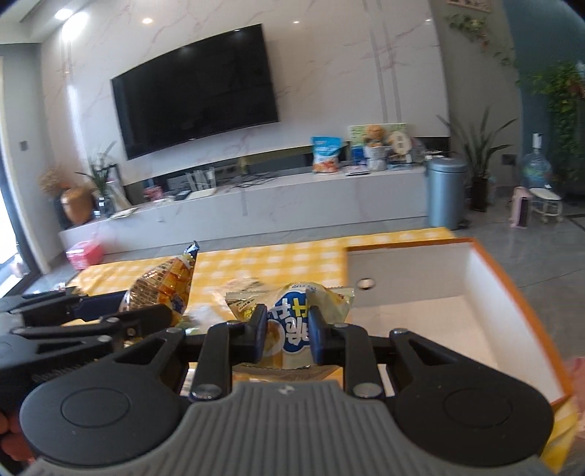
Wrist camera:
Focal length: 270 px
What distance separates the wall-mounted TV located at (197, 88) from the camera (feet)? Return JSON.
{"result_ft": 5.0}
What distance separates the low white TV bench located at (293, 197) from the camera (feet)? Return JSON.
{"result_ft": 5.4}
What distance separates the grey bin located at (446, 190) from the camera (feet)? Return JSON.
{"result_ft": 4.4}
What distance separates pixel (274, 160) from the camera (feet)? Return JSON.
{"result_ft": 6.0}
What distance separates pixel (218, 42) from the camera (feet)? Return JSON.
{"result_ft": 4.5}
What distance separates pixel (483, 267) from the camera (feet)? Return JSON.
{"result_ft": 1.1}
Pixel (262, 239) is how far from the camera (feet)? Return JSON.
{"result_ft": 5.6}
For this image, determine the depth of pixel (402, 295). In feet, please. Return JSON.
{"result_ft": 1.4}
